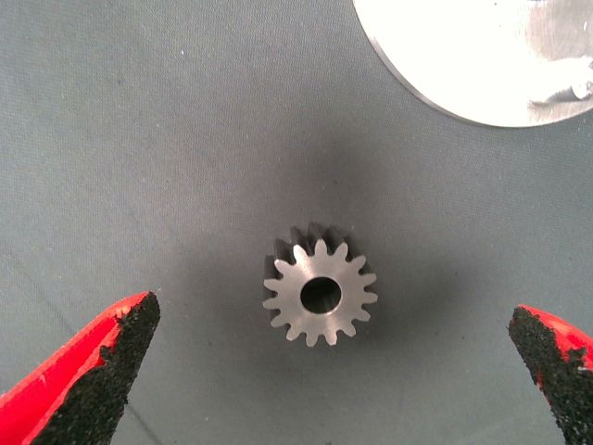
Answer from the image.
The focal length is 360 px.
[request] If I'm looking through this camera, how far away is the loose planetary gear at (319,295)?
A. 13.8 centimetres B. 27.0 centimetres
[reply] A
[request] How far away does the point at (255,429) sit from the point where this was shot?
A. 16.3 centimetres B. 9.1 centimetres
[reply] A
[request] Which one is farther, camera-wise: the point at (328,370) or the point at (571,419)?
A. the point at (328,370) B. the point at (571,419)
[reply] A
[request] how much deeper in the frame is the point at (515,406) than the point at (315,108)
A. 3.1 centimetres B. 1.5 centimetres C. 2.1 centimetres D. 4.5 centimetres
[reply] D
